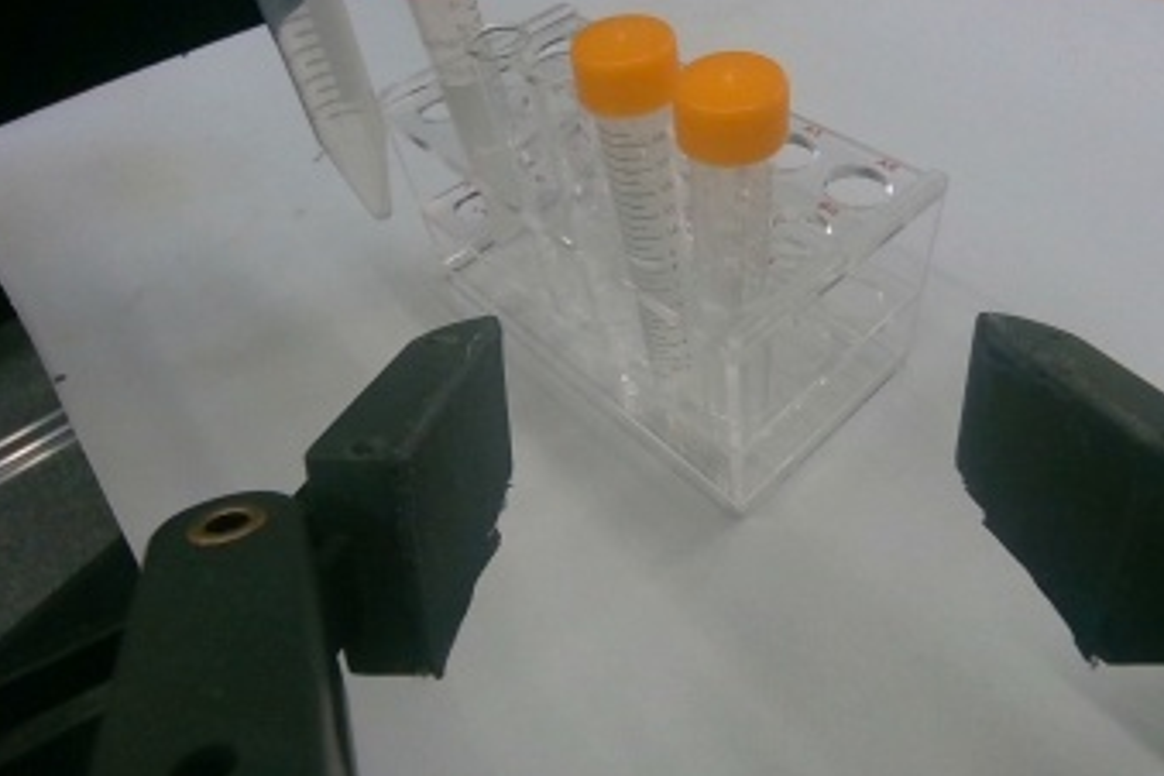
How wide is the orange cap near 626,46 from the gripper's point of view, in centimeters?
1.9 cm
